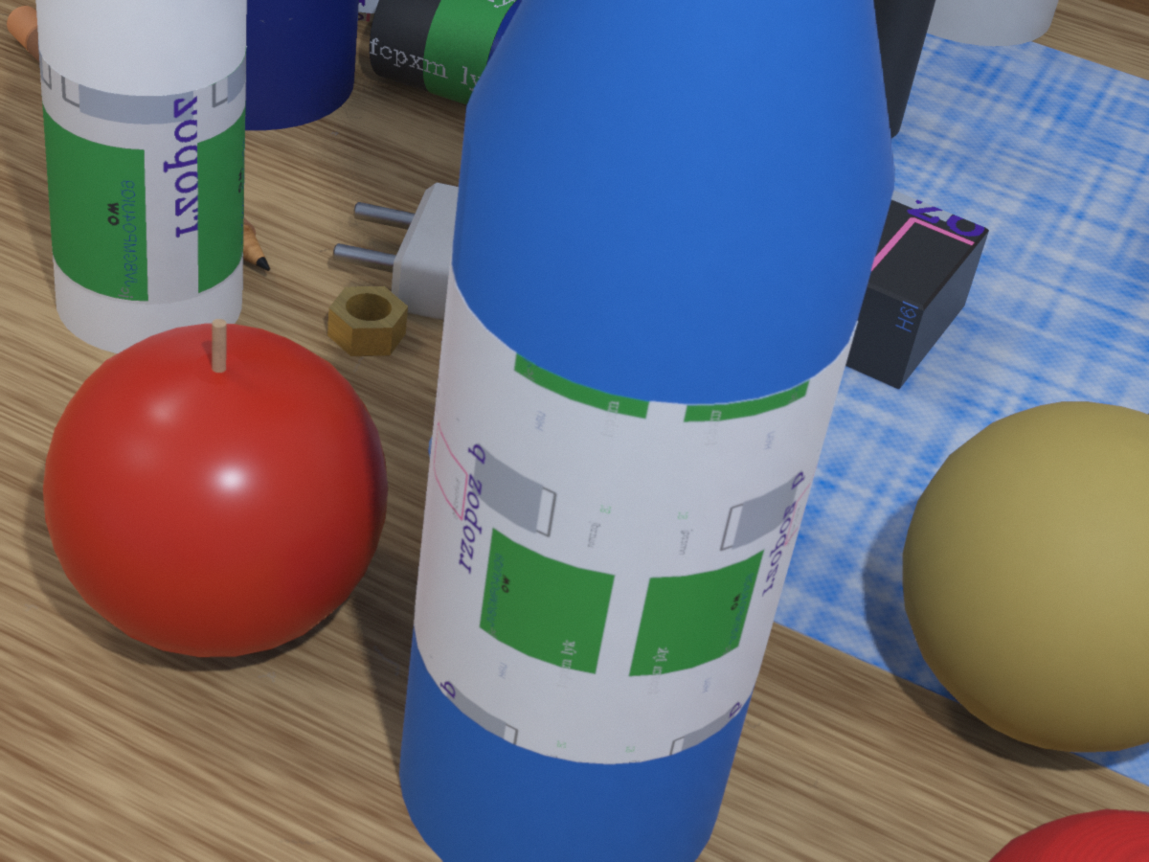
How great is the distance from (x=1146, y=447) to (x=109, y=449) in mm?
184

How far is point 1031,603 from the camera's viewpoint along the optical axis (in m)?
0.326

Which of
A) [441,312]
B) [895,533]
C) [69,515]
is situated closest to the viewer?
[69,515]

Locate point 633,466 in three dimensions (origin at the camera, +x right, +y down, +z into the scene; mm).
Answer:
(8, 5, 256)

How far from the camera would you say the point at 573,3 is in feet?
0.758

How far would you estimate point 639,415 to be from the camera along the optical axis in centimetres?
25.0

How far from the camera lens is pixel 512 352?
253 mm

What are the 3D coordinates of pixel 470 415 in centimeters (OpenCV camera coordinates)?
(-1.5, -0.2, 26.7)

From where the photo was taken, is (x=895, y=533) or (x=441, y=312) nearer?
(x=895, y=533)

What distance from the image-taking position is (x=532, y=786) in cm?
30.2

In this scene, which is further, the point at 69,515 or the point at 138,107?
the point at 138,107

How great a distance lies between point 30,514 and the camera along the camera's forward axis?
1.243 ft

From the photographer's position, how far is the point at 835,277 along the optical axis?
0.804 ft

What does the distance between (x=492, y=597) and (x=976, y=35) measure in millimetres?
370

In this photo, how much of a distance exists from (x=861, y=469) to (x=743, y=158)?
0.203m

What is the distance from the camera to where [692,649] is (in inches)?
11.16

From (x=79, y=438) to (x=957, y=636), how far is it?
0.530 feet
